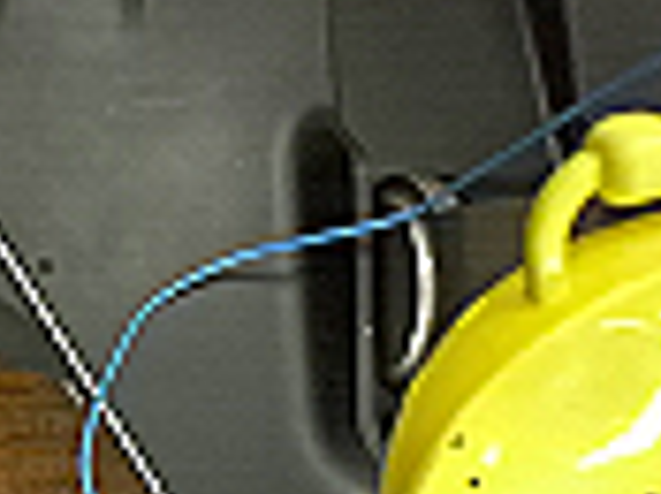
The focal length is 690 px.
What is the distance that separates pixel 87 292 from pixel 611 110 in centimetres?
40.4

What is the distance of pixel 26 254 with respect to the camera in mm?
369

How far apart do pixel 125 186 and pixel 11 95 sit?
0.281 feet

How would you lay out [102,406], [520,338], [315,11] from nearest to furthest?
[520,338]
[102,406]
[315,11]

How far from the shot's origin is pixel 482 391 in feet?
0.422

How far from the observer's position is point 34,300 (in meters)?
0.365

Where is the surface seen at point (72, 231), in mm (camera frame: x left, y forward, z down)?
(147, 380, -9)

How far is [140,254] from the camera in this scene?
38.9cm

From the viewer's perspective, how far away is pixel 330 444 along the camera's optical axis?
393 mm

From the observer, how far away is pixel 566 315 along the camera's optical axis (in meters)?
0.126

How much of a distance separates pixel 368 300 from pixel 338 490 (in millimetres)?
106

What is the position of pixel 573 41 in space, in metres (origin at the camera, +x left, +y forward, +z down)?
(-0.183, 0.543, -0.156)

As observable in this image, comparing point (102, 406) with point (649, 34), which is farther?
point (649, 34)

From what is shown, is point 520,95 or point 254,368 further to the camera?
point 520,95

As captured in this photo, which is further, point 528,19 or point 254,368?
point 528,19

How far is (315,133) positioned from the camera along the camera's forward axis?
438 mm

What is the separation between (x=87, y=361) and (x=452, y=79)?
0.341m

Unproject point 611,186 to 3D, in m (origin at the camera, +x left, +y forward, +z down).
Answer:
(-0.051, 0.133, -0.011)

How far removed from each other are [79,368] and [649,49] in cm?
48.8

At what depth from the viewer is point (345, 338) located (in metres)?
0.407

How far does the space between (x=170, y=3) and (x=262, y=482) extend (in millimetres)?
298

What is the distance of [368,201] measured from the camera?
0.391 metres

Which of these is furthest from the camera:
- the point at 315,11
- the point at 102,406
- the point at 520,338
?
the point at 315,11
